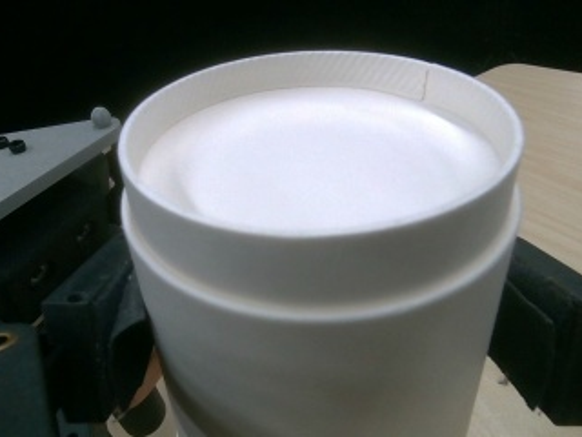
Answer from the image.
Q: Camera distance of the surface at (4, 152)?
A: Close to 106mm.
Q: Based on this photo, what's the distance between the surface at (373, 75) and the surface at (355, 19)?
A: My estimate is 821mm.
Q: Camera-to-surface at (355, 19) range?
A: Close to 812mm.
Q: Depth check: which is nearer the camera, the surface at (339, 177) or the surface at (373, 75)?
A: It looks like the surface at (339, 177) is nearer.
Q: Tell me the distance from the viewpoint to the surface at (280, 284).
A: I'd estimate 51mm.
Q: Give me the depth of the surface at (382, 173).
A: 69mm or so.
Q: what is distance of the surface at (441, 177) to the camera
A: The depth is 67mm.
